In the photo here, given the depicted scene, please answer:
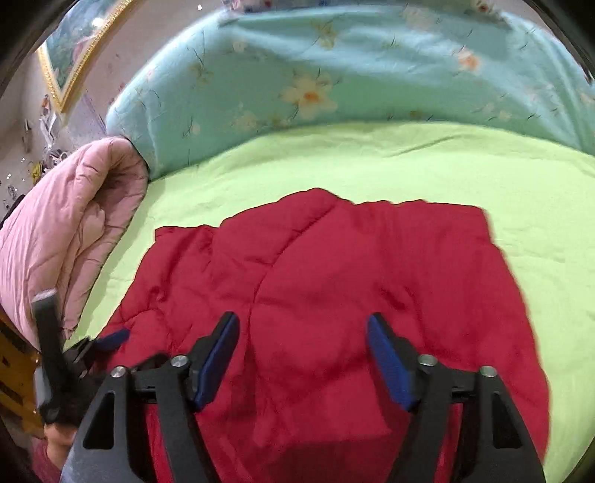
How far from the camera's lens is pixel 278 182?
401 mm

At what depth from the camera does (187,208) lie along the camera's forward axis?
1.501 feet

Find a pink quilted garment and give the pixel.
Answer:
(74, 223)

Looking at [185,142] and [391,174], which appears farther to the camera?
[185,142]

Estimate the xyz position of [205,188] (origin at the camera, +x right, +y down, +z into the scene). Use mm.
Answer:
(-213, -146, 470)

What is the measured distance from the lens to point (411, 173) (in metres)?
0.311

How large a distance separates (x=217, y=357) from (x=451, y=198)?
1.032 feet

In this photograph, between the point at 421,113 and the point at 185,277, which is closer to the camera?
the point at 185,277

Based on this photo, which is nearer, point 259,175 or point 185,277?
point 185,277

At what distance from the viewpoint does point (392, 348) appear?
81mm

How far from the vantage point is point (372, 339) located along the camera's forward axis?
0.333 feet

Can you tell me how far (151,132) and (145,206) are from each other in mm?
220

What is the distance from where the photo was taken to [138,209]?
0.580 metres

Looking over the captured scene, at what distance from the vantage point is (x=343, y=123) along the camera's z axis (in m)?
0.409

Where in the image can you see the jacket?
[335, 268]

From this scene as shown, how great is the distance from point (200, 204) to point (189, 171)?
0.178 m

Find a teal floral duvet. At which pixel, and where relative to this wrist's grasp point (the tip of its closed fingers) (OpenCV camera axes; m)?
(335, 74), offset (0.063, -0.374, 0.203)

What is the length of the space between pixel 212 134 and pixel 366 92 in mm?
363

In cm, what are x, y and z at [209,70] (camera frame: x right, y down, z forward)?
(-19.4, -38.9, 34.0)

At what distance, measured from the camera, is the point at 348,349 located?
0.110 metres
